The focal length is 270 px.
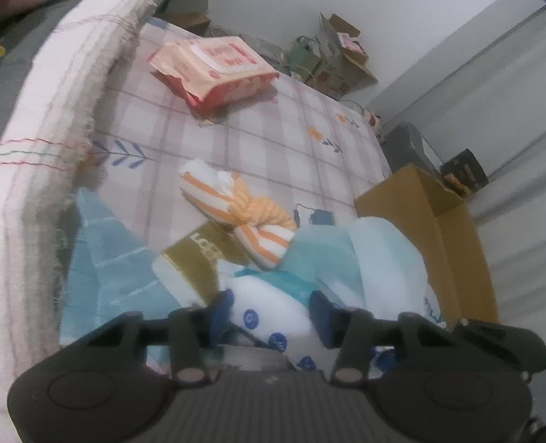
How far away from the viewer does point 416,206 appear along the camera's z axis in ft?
1.046

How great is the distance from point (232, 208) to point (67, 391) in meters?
0.210

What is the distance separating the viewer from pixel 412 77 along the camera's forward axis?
4.209ft

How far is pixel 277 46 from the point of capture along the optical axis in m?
1.577

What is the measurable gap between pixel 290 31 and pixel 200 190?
1.779 metres

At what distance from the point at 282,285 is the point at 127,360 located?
0.104 m

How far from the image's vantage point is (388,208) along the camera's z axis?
1.165 feet

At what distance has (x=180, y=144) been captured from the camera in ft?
0.919

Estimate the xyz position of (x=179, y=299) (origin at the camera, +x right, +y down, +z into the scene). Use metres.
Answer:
(-0.067, 0.055, 0.179)

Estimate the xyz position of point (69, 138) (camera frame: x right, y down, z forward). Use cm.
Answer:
(-15.5, -6.5, 15.4)

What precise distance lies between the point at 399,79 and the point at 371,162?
1.201 meters

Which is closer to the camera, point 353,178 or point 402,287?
point 402,287

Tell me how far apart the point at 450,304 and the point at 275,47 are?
72.15 inches

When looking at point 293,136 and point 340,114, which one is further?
point 340,114

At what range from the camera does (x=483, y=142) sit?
1091mm

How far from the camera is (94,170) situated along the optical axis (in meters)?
0.204

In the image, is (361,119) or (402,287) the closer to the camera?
(402,287)

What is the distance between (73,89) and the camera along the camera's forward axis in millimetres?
160

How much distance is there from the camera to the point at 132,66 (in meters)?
0.278

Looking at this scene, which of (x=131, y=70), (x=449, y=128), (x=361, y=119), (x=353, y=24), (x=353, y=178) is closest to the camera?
(x=131, y=70)

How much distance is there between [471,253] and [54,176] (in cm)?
65.9

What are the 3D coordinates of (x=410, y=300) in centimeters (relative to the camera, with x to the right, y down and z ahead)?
(12.6, 7.1, 21.4)

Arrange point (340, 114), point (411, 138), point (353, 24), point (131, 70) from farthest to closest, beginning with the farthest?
point (353, 24) → point (411, 138) → point (340, 114) → point (131, 70)
